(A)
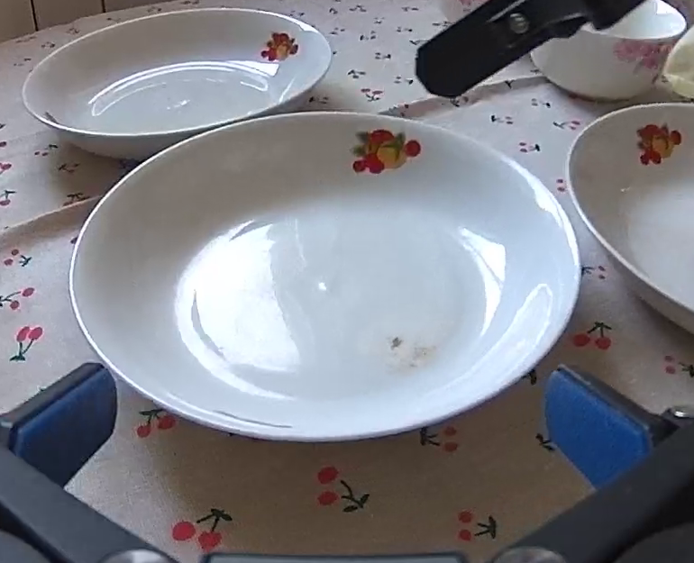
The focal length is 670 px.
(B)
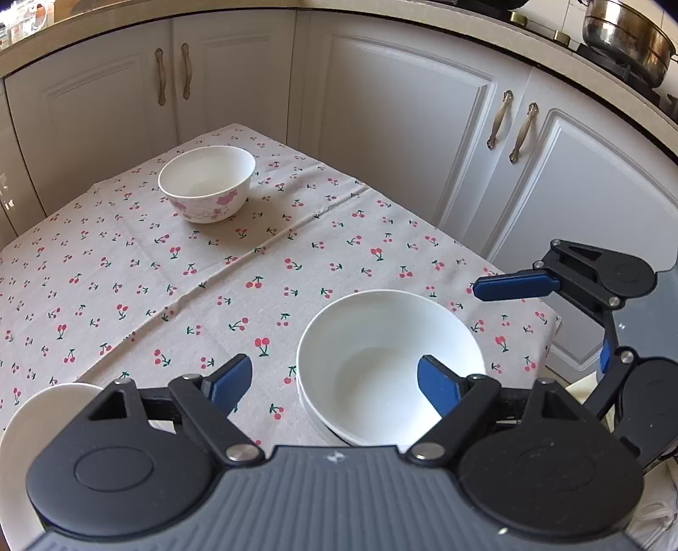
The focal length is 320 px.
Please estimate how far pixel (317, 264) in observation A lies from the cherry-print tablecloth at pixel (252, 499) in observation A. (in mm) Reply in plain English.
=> Pixel (317, 264) in observation A and the cherry-print tablecloth at pixel (252, 499) in observation A sit about 106 millimeters from each other.
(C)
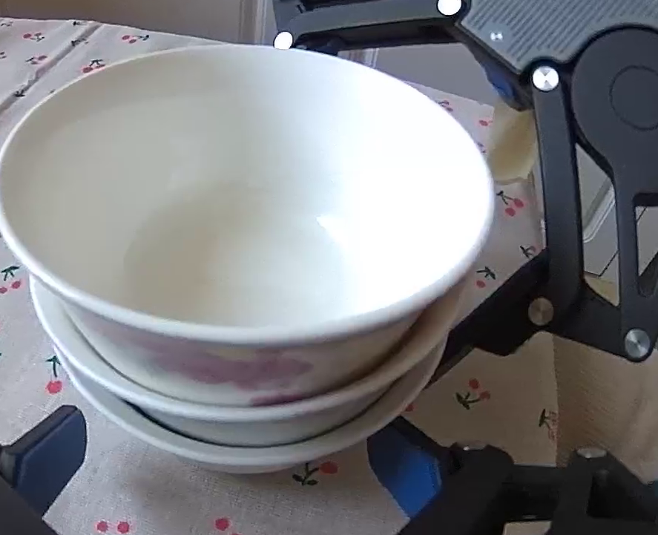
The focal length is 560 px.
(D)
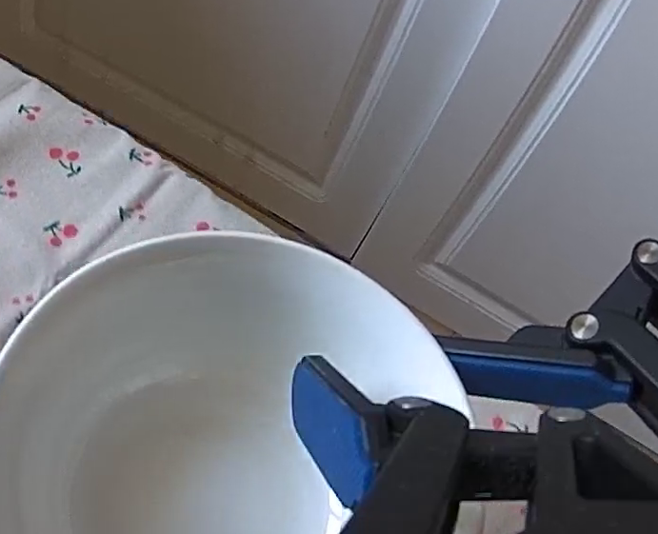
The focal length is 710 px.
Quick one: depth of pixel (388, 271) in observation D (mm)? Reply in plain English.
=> The distance between the lens and pixel (388, 271) in observation D is 881 millimeters.
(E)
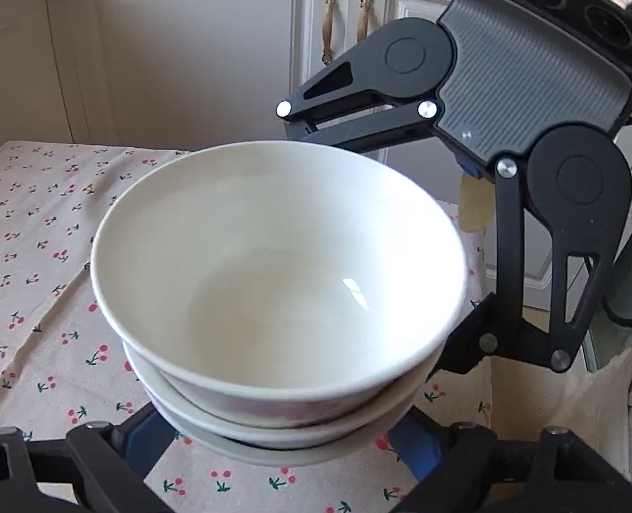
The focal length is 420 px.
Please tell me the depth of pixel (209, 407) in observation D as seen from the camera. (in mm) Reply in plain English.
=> Pixel (209, 407) in observation D lies at roughly 163 millimeters from the camera.
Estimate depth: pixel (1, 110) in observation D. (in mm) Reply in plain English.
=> The distance between the camera and pixel (1, 110) in observation D comes out to 302 millimeters.
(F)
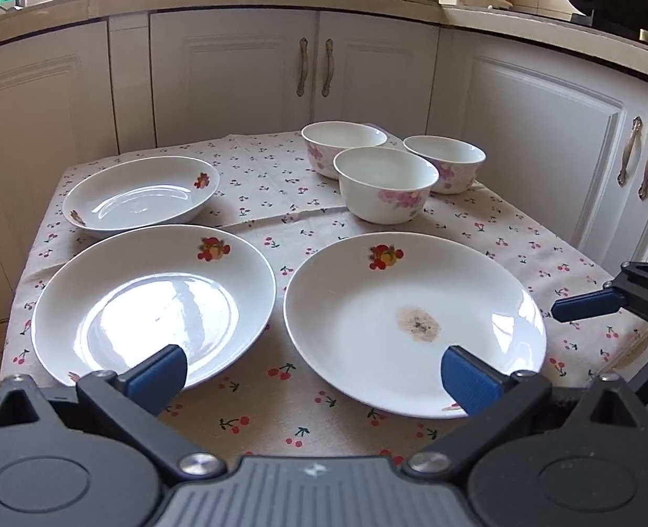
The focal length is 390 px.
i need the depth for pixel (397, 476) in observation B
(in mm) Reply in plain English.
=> Seen from the camera, pixel (397, 476) in observation B lies at a depth of 50 millimeters.
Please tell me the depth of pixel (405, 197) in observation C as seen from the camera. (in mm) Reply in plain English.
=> The camera sees pixel (405, 197) in observation C at a depth of 144 millimeters.
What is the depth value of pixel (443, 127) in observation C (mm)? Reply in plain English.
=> The camera sees pixel (443, 127) in observation C at a depth of 135 millimeters.
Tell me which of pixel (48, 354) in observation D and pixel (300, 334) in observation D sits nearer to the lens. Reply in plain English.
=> Between pixel (48, 354) in observation D and pixel (300, 334) in observation D, the one closer to the camera is pixel (48, 354) in observation D.
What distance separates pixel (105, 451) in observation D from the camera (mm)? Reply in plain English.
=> The estimated depth of pixel (105, 451) in observation D from the camera is 147 millimeters.
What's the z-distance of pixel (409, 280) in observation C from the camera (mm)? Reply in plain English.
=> Pixel (409, 280) in observation C is at a depth of 136 millimeters.
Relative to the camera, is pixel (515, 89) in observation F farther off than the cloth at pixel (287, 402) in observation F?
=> yes
